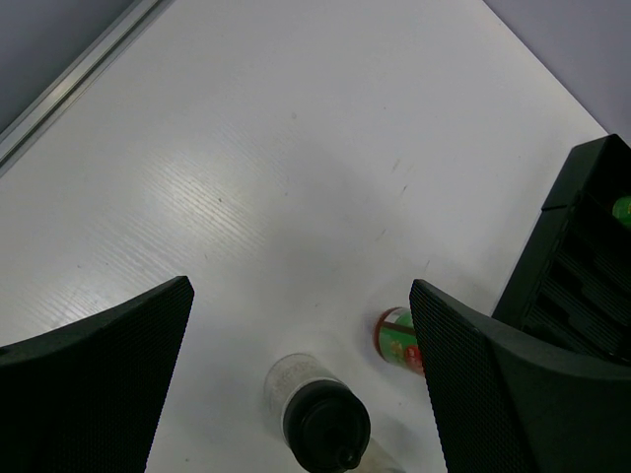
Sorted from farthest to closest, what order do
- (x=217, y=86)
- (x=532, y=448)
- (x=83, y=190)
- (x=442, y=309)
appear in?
(x=217, y=86) → (x=83, y=190) → (x=442, y=309) → (x=532, y=448)

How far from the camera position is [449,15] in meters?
0.450

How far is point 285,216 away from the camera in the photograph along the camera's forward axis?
38.3 centimetres

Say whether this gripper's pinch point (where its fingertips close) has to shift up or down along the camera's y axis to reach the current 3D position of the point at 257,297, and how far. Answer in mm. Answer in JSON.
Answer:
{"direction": "down", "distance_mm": 38}

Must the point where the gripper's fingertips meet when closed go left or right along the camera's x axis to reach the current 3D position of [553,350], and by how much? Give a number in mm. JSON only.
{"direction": "right", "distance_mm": 57}

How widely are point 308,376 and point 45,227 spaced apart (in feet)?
0.839

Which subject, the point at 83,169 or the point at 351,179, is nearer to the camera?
the point at 83,169

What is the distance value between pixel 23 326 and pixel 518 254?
509mm

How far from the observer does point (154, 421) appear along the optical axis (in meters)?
0.118

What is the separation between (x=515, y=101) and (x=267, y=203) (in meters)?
0.334

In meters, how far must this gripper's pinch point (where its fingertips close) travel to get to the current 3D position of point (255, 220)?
0.234

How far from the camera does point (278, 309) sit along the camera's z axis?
0.377 meters

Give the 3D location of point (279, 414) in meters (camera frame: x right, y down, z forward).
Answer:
(-0.027, 0.138, 0.303)

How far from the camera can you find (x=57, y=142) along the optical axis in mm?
333

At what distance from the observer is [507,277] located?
1.484 ft

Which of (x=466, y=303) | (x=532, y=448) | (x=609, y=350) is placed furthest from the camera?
(x=609, y=350)

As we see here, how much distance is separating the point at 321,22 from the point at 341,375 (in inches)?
14.54

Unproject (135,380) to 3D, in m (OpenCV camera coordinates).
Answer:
(-0.049, 0.039, 0.105)

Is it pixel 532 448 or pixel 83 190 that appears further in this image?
pixel 83 190

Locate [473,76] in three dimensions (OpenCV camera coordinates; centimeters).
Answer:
(19.0, -19.3, 45.5)

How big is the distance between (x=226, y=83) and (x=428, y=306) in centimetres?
32.7

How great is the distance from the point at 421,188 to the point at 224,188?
0.698 ft

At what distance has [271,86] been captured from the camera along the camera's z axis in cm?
38.6

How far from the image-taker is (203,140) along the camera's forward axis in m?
0.366

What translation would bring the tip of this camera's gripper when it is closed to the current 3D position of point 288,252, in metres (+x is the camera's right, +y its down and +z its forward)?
(-0.019, -0.004, 0.233)

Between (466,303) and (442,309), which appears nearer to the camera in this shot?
(442,309)

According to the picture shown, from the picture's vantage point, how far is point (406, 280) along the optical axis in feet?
1.366
